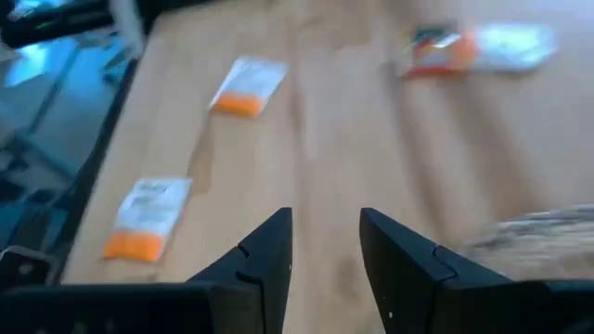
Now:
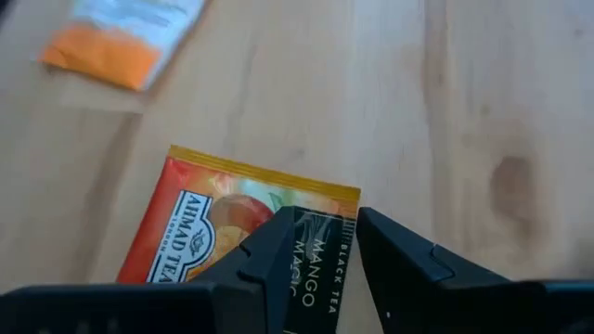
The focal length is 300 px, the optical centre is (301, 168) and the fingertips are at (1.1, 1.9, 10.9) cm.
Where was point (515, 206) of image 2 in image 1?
[350, 287]
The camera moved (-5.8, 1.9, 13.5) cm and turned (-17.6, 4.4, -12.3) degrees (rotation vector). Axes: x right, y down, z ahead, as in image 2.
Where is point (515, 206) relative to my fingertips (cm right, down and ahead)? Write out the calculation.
Match in image 1: (350, 287)
Lens distortion: small
Corrected for the turn = (350, 287) rotated by (17.6, -4.4, 12.3) degrees = (309, 194)
Shift in x = 309 − 515 = -206 px
Pixels from centre = 309 − 301 = 8 px
Depth = (focal length × move right − pixels from centre × move ahead) ÷ shift = (300 × (-5.8) − 8 × 13.5) ÷ (-206) = (-1740 − 108) ÷ (-206) = -1848 ÷ (-206) = 9.0 cm
Right of the camera = (x − centre x) × depth ÷ focal length = (515 − 301) × 9.0 ÷ 300 = 6.4 cm
Down from the camera = (y − centre y) × depth ÷ focal length = (206 − 168) × 9.0 ÷ 300 = 1.1 cm
From the fingertips = (right, down, depth) − fingertips = (6.4, 1.1, 9.0) − (1.1, 1.9, 10.9) = (5.3, -0.8, -1.9) cm
Would closing now pinch that exact spot? no
